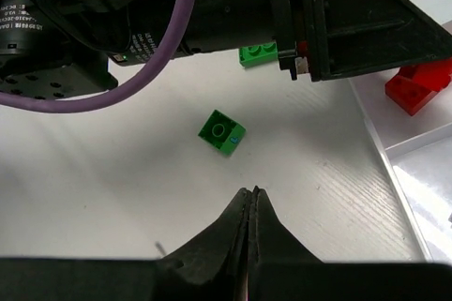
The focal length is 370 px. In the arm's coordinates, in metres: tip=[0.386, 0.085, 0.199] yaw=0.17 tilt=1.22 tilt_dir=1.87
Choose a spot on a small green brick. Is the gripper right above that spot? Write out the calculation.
Small green brick: at (221, 131)
Where the gripper would land: (328, 238)
Gap right in the image ≈ -0.101 m
Gap up in the image ≈ 0.105 m
Image right, in the arm's axes = (cos(yaw), sin(yaw)) = (cos(0.17), sin(0.17)) = (0.986, 0.169)
Image up, in the arm's axes = (-sin(yaw), cos(yaw)) = (-0.169, 0.986)
Move = gap right × image right + gap up × image up = -0.101 × (0.986, 0.169) + 0.105 × (-0.169, 0.986) = (-0.117, 0.086) m
Target = tip + move = (0.386, 0.085) + (-0.117, 0.086) = (0.269, 0.171) m
Distance to move = √((-0.117)² + 0.086²) = 0.145 m
Lined up (within 0.02 m)? 0.145 ≥ 0.02, so no
